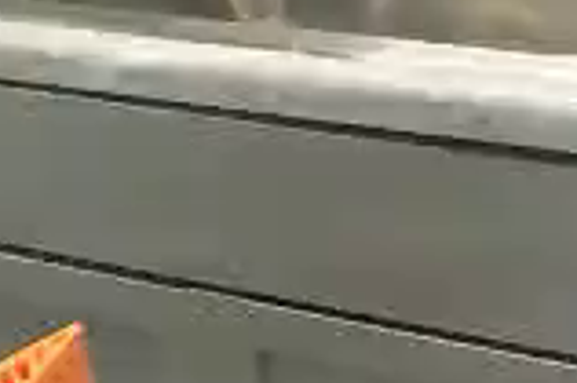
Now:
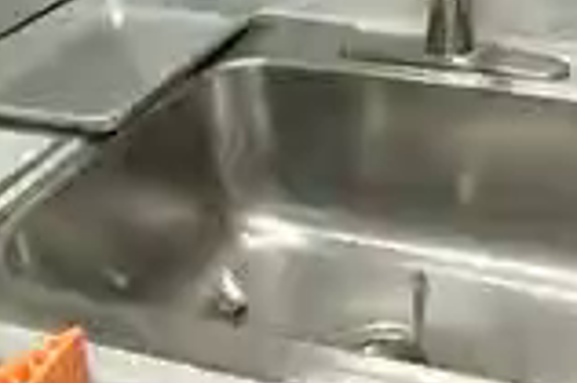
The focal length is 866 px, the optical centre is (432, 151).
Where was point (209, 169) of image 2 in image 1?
out of view
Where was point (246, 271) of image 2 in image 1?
hidden
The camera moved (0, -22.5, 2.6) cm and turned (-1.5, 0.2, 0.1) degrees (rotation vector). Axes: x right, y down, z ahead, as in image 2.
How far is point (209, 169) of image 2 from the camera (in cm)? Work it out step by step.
Match in image 1: out of view, so can't triangulate
Depth ~ 94.8 cm
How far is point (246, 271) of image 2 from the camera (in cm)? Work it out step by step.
Match in image 1: hidden, so can't triangulate
Depth ~ 93.6 cm
